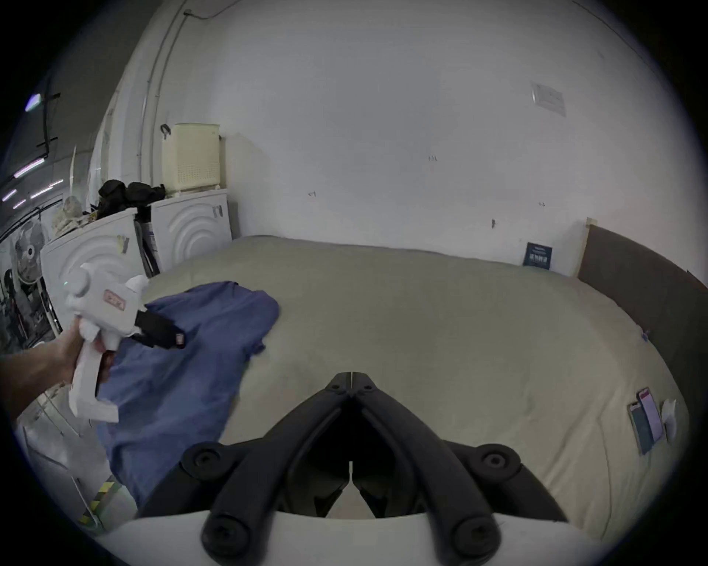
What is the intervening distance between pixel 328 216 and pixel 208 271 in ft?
2.266

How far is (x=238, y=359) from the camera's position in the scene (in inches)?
12.33

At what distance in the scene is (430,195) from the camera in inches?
36.41

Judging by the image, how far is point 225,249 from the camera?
968mm

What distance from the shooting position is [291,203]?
1164 millimetres

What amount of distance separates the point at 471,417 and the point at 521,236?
40.33 inches

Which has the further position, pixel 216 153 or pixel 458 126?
pixel 216 153

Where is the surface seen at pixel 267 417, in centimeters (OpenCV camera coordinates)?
(-11.7, 18.0, 23.0)

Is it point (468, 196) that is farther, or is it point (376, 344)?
point (468, 196)

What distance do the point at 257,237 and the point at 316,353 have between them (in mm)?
1073

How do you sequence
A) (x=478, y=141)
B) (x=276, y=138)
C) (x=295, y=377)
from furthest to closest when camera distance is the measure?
(x=276, y=138), (x=478, y=141), (x=295, y=377)

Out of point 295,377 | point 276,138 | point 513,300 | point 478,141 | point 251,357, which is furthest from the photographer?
point 276,138

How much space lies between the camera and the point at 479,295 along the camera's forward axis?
1.817 ft

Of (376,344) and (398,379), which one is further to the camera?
(376,344)

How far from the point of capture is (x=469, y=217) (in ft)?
2.957

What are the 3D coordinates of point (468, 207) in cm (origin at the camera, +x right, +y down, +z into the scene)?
(55.7, -37.1, 88.6)

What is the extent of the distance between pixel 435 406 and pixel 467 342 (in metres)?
0.174

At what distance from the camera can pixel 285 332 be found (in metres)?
0.398

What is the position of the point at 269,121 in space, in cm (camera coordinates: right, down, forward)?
(-52.6, -100.4, 97.5)

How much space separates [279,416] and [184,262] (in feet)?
3.158

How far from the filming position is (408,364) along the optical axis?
0.328 metres

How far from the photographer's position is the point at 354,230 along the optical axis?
1114 millimetres

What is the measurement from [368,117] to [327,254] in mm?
739
